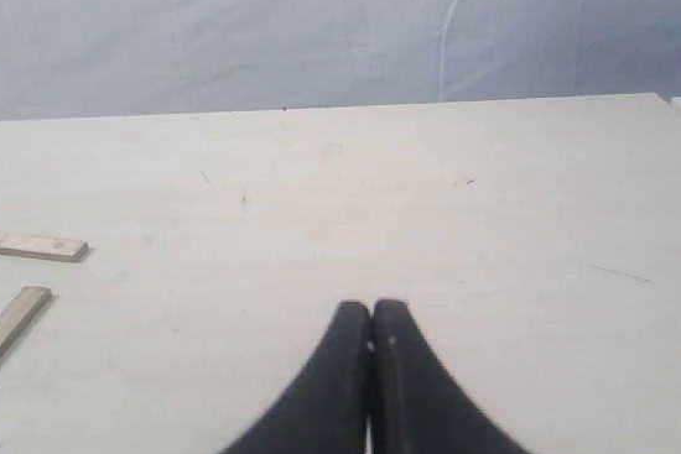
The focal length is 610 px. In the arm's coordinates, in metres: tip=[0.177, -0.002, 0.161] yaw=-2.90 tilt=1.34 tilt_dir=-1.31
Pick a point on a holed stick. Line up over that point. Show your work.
Holed stick: pixel (32, 245)
Spot straight below the gripper: below the picture
Offset right in the picture ≈ -0.268 m
Offset up in the picture ≈ 0.286 m
Picture right, in the arm's axes = (cos(yaw), sin(yaw)) = (cos(-2.90), sin(-2.90)) = (-0.971, -0.239)
Picture up, in the arm's axes = (-sin(yaw), cos(yaw)) = (0.239, -0.971)
Move = offset right × picture right + offset up × picture up = -0.268 × (-0.971, -0.239) + 0.286 × (0.239, -0.971) = (0.329, -0.214) m
Target = tip + move = (0.177, -0.002) + (0.329, -0.214) = (0.506, -0.216) m
Distance to move = √(0.329² + (-0.214)²) = 0.392 m
Lined up to begin with (within 0.02 m)? 0.392 ≥ 0.02, so no
